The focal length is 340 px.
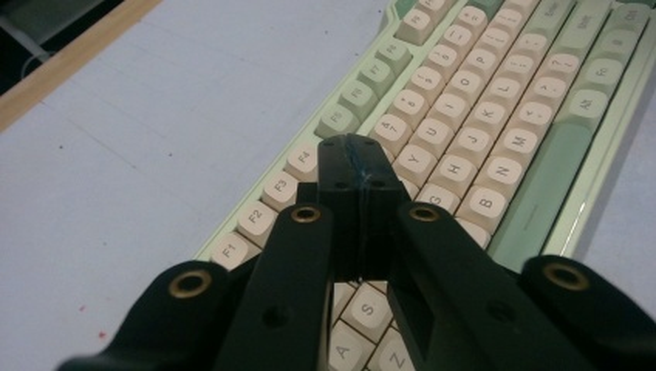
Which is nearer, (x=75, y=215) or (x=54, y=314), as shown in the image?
(x=54, y=314)

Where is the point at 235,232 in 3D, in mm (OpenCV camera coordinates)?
(-43, 22, 157)

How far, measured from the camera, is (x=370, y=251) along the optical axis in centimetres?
8.8

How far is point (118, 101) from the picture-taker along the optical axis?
11.12 inches

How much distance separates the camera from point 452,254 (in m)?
0.065

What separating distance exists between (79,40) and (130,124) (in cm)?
21.8

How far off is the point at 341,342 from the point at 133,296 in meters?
0.131

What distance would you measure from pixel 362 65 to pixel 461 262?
15.6 cm

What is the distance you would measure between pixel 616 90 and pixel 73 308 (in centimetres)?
32.1

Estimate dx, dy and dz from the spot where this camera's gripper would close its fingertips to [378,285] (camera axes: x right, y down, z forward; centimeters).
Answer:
(1.6, 4.6, 3.3)

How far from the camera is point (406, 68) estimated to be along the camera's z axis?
0.641ft

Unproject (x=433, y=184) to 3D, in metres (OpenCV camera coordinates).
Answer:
(0.049, -0.001, 0.157)

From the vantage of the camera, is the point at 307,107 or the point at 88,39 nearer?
the point at 307,107

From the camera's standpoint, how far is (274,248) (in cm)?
6.7

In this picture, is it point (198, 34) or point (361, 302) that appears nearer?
point (361, 302)

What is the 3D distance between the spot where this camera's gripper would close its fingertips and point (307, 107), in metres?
0.140

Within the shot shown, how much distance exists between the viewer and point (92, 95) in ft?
0.966

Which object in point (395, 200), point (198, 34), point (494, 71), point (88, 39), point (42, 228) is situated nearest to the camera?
point (395, 200)

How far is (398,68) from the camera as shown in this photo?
0.631 ft

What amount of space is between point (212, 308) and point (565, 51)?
216 mm

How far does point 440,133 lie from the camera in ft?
0.551

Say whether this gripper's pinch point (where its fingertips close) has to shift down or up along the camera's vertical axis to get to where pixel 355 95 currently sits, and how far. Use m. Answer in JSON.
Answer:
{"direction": "up", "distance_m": 0.044}

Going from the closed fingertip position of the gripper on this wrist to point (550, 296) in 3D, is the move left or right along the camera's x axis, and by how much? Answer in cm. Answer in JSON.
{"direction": "right", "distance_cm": 3.4}

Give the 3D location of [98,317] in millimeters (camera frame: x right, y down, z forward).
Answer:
(-130, 75, 188)

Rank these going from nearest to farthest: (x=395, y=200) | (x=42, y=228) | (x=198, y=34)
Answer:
(x=395, y=200)
(x=42, y=228)
(x=198, y=34)

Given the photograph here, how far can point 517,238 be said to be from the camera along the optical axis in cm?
13.8

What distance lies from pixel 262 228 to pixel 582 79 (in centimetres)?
17.8
